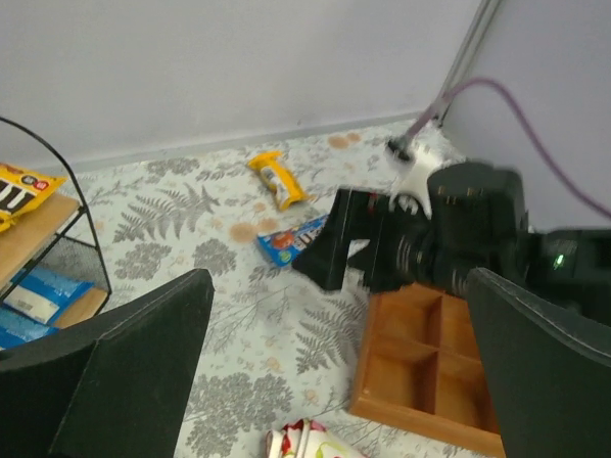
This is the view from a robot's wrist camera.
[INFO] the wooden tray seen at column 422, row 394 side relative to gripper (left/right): Right
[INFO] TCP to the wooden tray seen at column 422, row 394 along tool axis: 0.10 m
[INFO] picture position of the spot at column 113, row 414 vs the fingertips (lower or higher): Lower
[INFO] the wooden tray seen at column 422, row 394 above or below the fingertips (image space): Below
